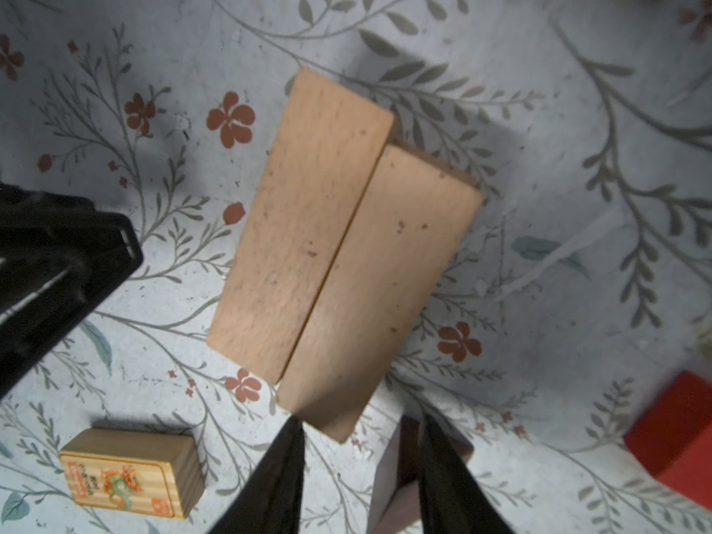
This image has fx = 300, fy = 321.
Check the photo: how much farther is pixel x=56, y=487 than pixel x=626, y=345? 3.1 in.
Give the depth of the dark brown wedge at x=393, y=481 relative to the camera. 3.7 in.
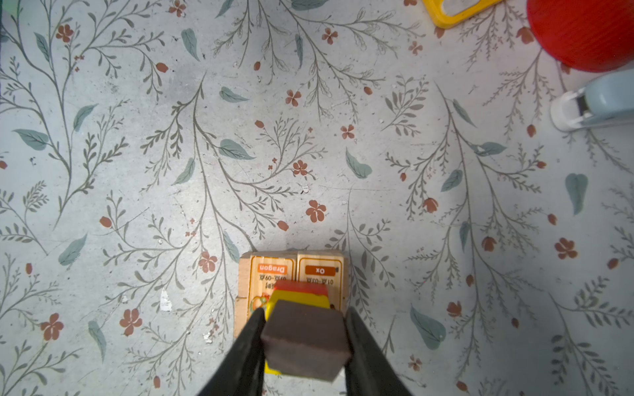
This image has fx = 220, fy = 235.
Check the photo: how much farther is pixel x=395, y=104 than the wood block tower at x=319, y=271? 2.1 in.
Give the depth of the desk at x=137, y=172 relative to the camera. 7.4 in.
